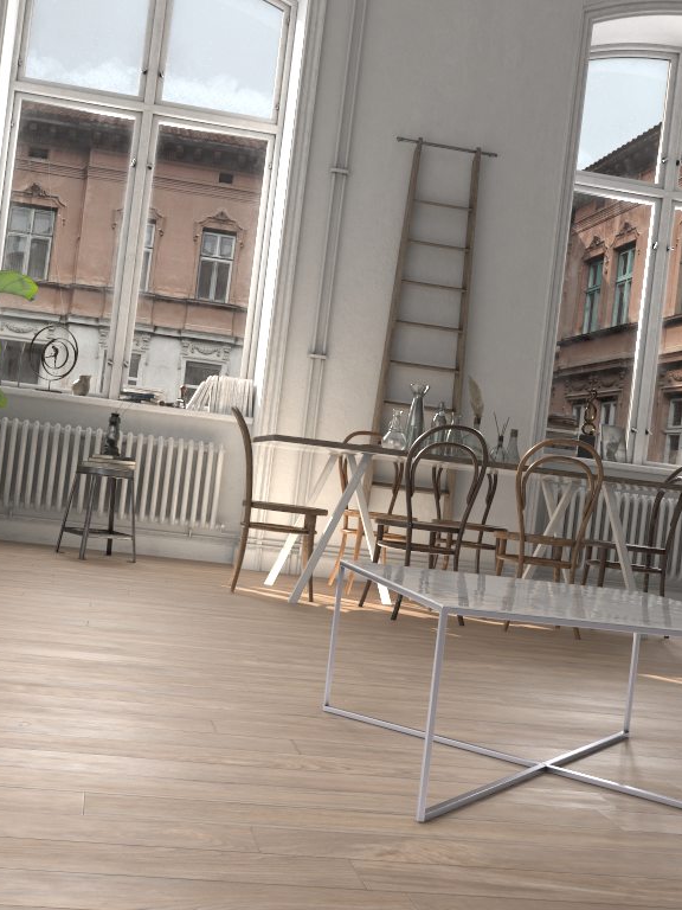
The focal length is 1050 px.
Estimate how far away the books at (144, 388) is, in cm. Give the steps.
Opposite edges: (121, 388), (163, 389)
Physical span ≈ 26.7 cm
Apparent span = √((163 − 121)² + (389 − 388)²) = 42 px
Distance = focal length × physical span ÷ apparent span = 1050 × 26.7 ÷ 42 = 667.5 cm
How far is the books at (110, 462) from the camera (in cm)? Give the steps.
Opposite edges: (86, 460), (135, 466)
Physical span ≈ 28.8 cm
Apparent span = √((135 − 86)² + (466 − 460)²) = 49 px
Distance = focal length × physical span ÷ apparent span = 1050 × 28.8 ÷ 49 = 617.1 cm
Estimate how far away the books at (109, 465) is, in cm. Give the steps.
Opposite edges: (84, 461), (135, 466)
Physical span ≈ 30.2 cm
Apparent span = √((135 − 84)² + (466 − 461)²) = 51 px
Distance = focal length × physical span ÷ apparent span = 1050 × 30.2 ÷ 51 = 621.8 cm
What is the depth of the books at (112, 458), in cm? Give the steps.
Opposite edges: (90, 458), (133, 459)
Physical span ≈ 25.0 cm
Apparent span = √((133 − 90)² + (459 − 458)²) = 43 px
Distance = focal length × physical span ÷ apparent span = 1050 × 25.0 ÷ 43 = 610.5 cm
